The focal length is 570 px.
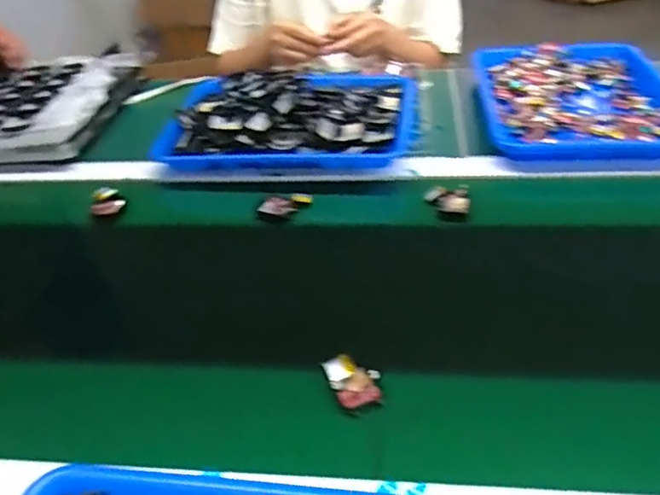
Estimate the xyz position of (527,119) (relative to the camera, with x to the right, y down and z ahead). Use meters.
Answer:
(0.256, -0.165, 0.741)

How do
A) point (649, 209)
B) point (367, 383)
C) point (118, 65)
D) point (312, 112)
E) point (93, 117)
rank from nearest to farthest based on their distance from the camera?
point (367, 383), point (649, 209), point (312, 112), point (93, 117), point (118, 65)

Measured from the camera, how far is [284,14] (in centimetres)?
102.1

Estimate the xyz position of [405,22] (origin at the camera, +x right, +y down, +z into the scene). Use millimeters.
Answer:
(134, -400, 1017)

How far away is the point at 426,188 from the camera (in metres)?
0.69

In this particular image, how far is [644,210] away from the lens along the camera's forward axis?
0.63 m

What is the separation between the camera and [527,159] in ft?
2.29

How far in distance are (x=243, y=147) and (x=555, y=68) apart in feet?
1.56

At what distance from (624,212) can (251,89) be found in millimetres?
496

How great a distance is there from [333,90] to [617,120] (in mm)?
366

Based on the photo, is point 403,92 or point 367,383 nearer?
point 367,383

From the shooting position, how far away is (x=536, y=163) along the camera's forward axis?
2.277 feet

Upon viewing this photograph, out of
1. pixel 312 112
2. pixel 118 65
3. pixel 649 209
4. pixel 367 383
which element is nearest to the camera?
pixel 367 383

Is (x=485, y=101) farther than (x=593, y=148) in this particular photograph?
Yes

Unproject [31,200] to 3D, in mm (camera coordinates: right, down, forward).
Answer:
(-539, -85, 1029)

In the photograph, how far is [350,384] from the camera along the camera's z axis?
1.529ft

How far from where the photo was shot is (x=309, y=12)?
3.300 ft

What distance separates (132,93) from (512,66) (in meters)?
0.60

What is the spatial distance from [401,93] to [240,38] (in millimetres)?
446

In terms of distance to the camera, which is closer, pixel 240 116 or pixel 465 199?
pixel 465 199

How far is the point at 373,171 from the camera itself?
0.69m

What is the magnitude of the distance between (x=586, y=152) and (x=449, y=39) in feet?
1.45

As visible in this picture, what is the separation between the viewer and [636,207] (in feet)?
2.08
